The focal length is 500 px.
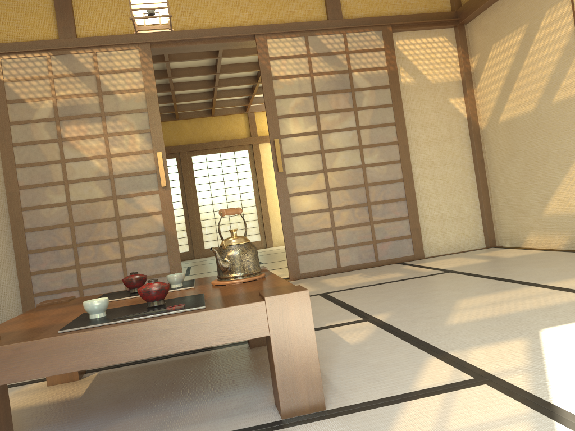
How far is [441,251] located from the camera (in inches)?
193

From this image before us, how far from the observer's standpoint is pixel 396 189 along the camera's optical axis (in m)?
4.73

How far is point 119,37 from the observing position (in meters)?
4.35

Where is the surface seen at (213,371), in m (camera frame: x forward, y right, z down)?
(1.98, -0.29, 0.62)

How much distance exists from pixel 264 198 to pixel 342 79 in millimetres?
6009

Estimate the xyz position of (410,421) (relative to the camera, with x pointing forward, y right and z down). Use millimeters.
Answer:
(1282, 317, 530)

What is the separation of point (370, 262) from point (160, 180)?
2041mm

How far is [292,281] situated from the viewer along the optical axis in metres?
4.43

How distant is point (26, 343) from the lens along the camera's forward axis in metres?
1.30

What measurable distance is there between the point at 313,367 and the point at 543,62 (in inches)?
143

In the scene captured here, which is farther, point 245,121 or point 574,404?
point 245,121

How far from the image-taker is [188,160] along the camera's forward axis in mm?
10306

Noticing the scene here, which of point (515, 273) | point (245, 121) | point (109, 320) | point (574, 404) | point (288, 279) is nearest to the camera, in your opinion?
point (574, 404)

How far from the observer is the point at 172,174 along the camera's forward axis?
10.3m

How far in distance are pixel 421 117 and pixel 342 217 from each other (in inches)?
51.4

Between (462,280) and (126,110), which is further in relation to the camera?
(126,110)

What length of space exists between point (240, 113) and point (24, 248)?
22.6 feet

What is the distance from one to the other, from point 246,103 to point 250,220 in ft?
7.92

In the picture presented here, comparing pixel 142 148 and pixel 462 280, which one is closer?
pixel 462 280

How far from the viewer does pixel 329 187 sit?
4.61 meters

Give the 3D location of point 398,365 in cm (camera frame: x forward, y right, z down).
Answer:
(173, 39, 52)

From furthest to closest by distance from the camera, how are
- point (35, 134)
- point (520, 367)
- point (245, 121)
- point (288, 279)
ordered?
point (245, 121) > point (288, 279) > point (35, 134) > point (520, 367)

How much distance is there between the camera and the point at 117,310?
1.59 metres
